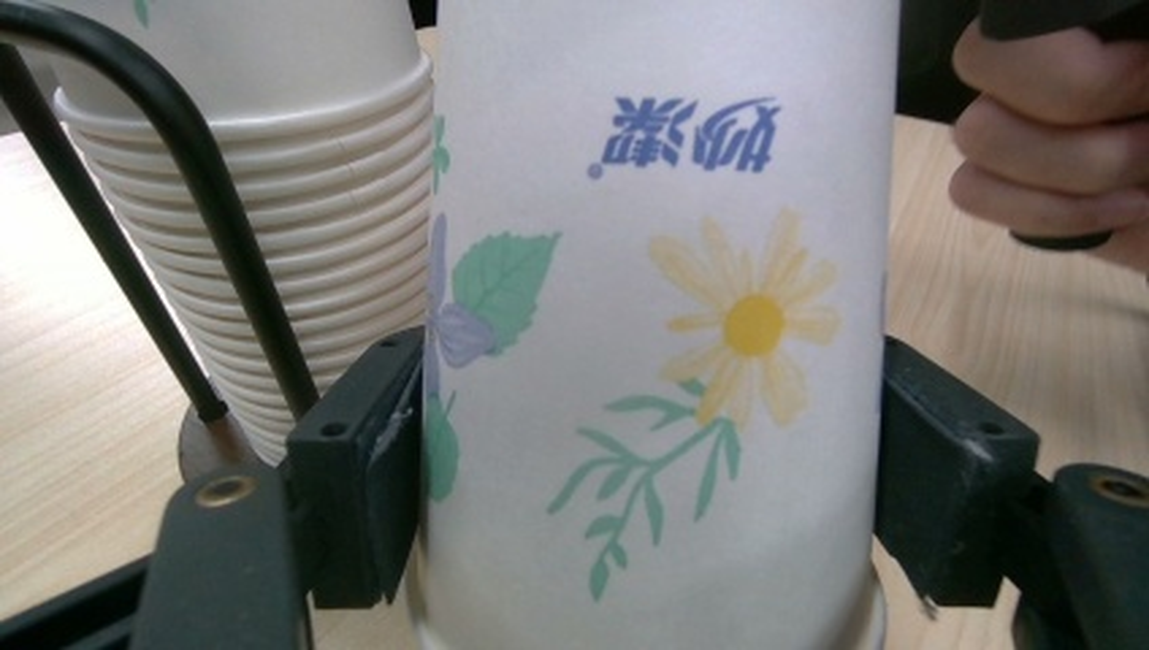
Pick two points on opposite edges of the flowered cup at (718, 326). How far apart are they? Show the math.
Real span ≈ 4.5 cm
Edge pixels: (434, 314), (881, 334)
Apparent span = √((881 - 434)² + (334 - 314)²) = 447 px
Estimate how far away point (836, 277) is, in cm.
5.3
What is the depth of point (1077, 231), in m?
0.157
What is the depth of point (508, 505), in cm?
5.4
